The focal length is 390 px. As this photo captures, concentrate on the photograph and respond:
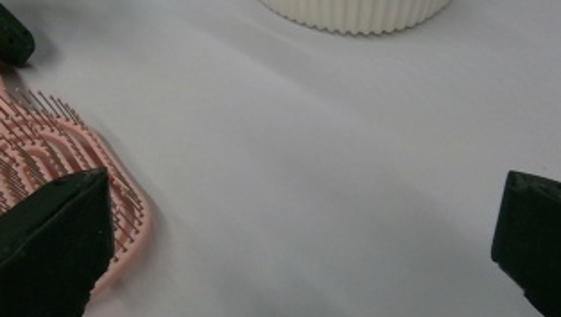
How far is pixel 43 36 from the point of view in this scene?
276 mm

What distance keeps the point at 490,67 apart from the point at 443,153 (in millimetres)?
69

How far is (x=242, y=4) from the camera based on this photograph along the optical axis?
0.277 metres

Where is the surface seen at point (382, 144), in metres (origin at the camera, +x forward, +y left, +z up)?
(0.192, -0.050, 0.007)

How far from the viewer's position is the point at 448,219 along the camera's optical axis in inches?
6.53

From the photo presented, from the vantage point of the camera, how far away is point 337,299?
0.492 feet

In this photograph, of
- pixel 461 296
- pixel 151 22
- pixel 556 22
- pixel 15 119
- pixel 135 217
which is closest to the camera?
pixel 461 296

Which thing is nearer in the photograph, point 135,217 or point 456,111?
point 135,217

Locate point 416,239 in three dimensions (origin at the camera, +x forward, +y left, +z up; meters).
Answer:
(0.162, -0.055, -0.033)

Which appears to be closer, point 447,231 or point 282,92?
point 447,231

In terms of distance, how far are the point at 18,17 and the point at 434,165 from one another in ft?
1.063

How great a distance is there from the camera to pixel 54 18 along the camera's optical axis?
0.954 ft

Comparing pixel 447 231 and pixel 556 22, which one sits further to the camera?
pixel 556 22

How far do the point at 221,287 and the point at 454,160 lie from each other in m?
0.119

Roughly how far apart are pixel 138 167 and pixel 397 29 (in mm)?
174

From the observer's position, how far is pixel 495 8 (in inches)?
9.82

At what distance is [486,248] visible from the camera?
0.517ft

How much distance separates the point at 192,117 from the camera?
0.702 feet

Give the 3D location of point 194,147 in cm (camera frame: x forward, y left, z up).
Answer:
(20.0, 4.5, 0.6)

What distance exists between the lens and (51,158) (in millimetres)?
188

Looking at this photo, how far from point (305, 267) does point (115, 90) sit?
0.524ft

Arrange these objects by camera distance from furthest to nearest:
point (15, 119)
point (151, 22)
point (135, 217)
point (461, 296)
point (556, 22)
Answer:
point (151, 22)
point (556, 22)
point (15, 119)
point (135, 217)
point (461, 296)

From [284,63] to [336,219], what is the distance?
108mm
